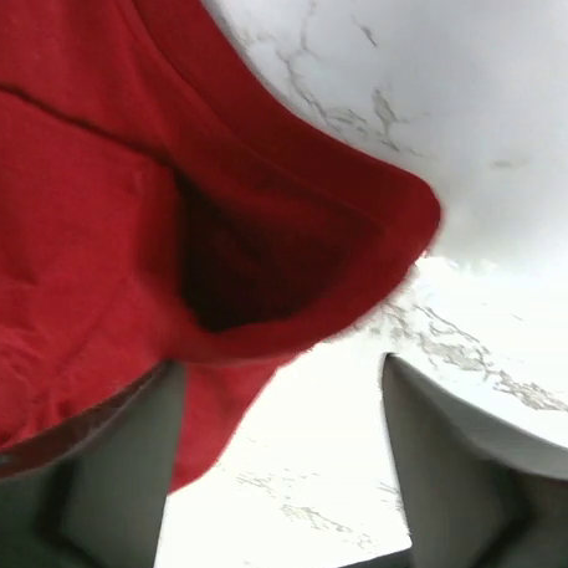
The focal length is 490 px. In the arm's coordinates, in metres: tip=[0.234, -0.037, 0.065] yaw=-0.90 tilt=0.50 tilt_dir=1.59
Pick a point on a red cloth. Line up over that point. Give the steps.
Red cloth: pixel (112, 208)
Spot straight below the gripper: (320, 310)
Gap right in the picture ≈ -0.096 m
Gap up in the picture ≈ 0.021 m
Picture right, in the arm's axes = (cos(yaw), sin(yaw)) = (cos(-0.90), sin(-0.90)) = (0.622, -0.783)
Picture up, in the arm's axes = (-sin(yaw), cos(yaw)) = (0.783, 0.622)
Move = gap right × picture right + gap up × picture up = -0.096 × (0.622, -0.783) + 0.021 × (0.783, 0.622) = (-0.043, 0.088) m
Target = tip + move = (0.234, -0.037) + (-0.043, 0.088) = (0.191, 0.051) m
Distance to move = √((-0.043)² + 0.088²) = 0.098 m
Lined up before the move (within 0.02 m)? 0.098 ≥ 0.02, so no
